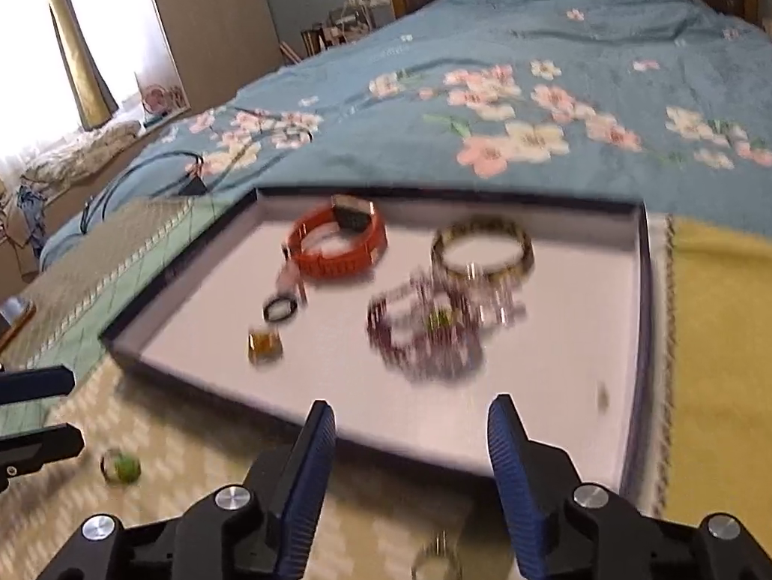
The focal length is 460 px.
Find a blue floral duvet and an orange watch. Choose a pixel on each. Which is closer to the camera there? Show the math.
Blue floral duvet: at (624, 89), depth ≈ 74.2 cm
Orange watch: at (358, 217), depth ≈ 31.2 cm
Comparison: 31.2 < 74.2
Closer to the camera: orange watch
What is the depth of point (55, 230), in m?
1.652
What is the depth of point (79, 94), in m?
1.846
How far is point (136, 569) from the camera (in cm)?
6.2
